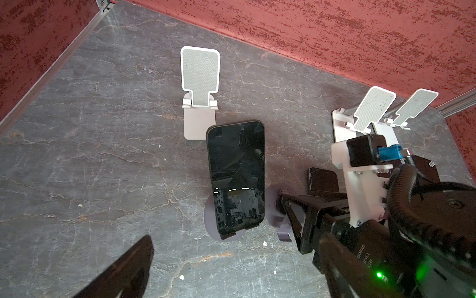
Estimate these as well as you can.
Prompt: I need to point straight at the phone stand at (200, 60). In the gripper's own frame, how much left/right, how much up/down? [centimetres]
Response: Left: 6.0 cm; up: 8.3 cm.

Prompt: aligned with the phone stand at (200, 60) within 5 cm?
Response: No.

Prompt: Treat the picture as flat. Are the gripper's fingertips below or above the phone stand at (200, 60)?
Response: Below.

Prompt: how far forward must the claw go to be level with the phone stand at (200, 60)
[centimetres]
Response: About 25.6 cm.

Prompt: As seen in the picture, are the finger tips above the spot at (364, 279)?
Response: Yes.

